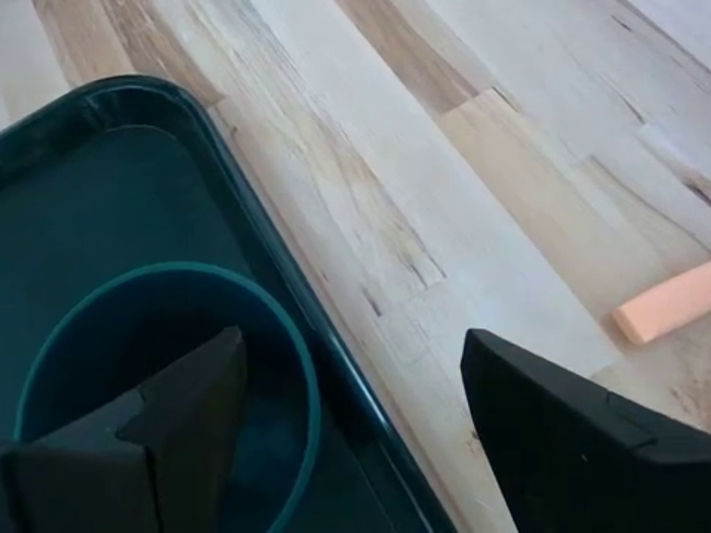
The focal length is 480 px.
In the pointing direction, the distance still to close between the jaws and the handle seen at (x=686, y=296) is 9.3 cm.
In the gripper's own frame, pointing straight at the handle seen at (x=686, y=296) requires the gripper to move down.
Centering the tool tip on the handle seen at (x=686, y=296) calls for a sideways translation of 15.0 cm right.
